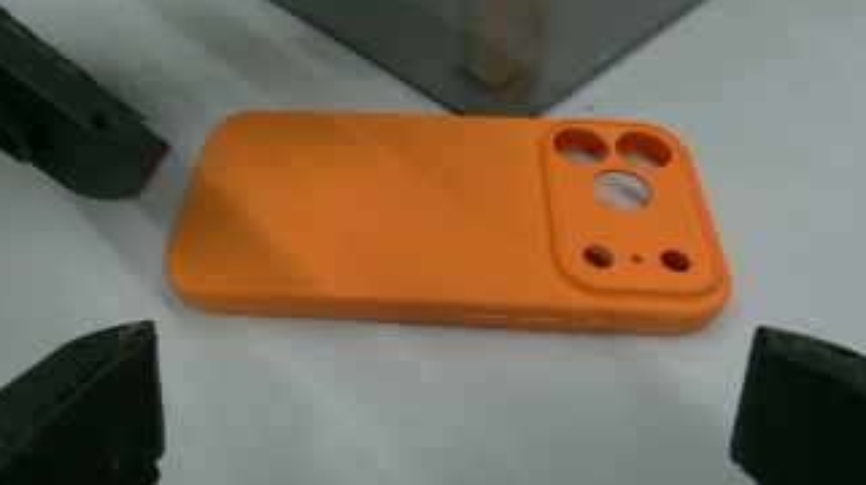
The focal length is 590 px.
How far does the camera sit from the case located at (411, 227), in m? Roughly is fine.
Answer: 0.16
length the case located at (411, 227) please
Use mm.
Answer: 148
